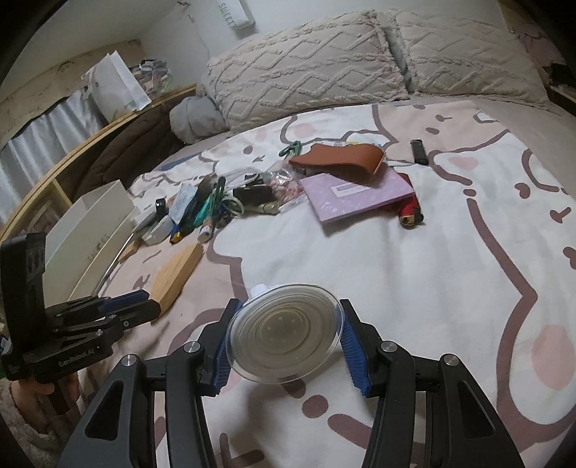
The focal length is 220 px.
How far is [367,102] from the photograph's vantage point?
57.2cm

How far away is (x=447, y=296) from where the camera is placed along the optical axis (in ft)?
0.375

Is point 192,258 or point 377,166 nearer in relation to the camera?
point 377,166

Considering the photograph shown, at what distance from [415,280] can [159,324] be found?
0.223m

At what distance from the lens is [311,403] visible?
9.9cm

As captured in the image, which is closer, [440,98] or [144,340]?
[144,340]

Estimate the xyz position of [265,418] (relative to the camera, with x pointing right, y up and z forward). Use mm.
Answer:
(-14, -96, 99)

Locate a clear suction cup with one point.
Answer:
[284,342]

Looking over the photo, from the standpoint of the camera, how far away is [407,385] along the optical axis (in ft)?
0.179

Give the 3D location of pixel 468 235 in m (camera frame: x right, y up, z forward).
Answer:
(0.145, 0.011, 0.138)

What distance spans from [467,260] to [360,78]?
692mm

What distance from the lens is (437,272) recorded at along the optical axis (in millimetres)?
130

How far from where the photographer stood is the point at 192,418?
4.4cm

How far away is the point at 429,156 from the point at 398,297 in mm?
219

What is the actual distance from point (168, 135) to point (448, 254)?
1.105m

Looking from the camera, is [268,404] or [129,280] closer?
[268,404]

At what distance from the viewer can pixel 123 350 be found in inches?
6.61

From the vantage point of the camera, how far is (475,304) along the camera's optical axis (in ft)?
0.331
